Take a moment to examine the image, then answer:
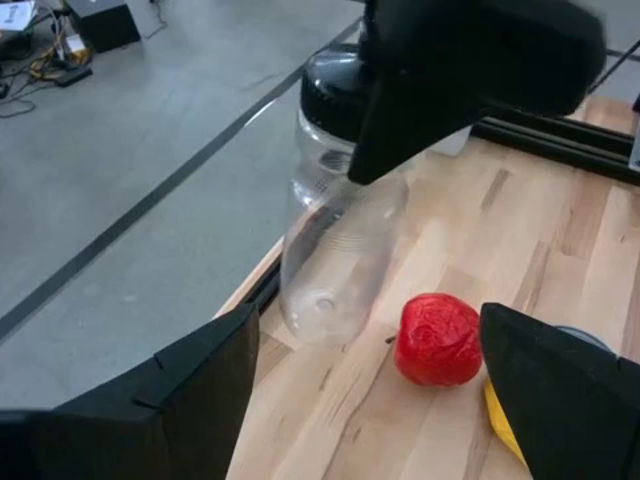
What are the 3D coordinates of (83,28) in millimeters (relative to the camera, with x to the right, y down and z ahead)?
(-1377, -1232, 2546)

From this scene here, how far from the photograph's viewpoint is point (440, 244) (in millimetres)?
486

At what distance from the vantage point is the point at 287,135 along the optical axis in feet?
6.732

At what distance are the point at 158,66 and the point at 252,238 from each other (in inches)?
60.66

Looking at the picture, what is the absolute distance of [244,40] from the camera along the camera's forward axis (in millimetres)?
2705

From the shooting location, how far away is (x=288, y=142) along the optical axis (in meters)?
2.020

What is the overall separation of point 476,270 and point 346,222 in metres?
0.274

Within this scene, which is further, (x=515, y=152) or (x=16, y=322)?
(x=16, y=322)

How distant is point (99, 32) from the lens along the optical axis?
102.90 inches

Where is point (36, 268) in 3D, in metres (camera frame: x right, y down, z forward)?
(-1.060, 0.108, 1.636)

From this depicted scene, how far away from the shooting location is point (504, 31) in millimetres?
113

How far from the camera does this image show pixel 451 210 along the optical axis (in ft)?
1.706

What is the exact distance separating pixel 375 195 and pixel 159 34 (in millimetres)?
3109

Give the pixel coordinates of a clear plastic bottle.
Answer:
(332, 254)

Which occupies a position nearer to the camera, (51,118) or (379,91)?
(379,91)

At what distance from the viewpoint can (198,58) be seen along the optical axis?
2.602m

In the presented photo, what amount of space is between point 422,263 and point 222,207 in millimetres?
1406

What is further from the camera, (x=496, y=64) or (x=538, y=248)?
(x=538, y=248)
